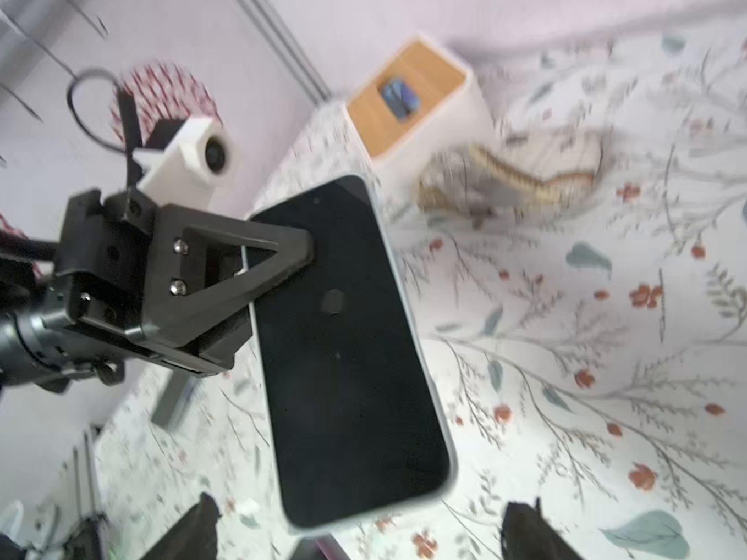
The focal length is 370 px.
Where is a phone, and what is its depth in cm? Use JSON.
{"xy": [342, 348], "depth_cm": 15.4}
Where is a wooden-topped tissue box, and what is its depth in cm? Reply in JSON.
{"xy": [410, 90], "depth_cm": 40.3}
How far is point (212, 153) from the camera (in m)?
0.21
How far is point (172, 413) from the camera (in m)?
0.50
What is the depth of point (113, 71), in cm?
56.5
